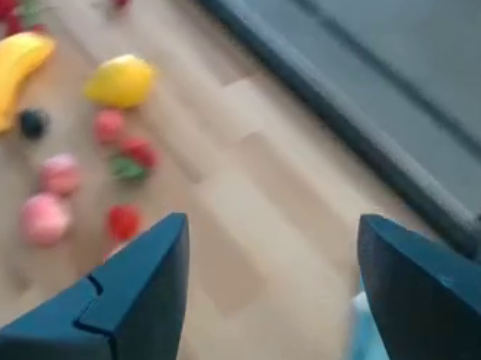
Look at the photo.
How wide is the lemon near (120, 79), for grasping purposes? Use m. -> 0.046 m
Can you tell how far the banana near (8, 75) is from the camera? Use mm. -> 378 mm
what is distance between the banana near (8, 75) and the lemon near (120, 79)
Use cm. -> 8.8 cm
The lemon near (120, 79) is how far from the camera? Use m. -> 0.385 m
